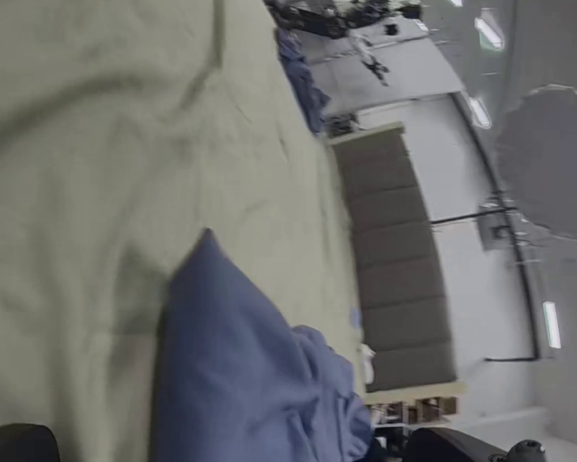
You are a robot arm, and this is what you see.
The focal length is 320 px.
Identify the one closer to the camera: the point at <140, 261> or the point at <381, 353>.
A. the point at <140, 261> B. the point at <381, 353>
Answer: A.
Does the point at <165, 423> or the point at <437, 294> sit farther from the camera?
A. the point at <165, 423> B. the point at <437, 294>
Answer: B.
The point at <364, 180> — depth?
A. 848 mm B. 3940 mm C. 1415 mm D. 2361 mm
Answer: C.
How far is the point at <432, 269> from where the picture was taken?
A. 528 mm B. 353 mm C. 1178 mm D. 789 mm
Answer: C.
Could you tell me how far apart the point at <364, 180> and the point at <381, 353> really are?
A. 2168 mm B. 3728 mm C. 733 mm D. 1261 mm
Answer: C.
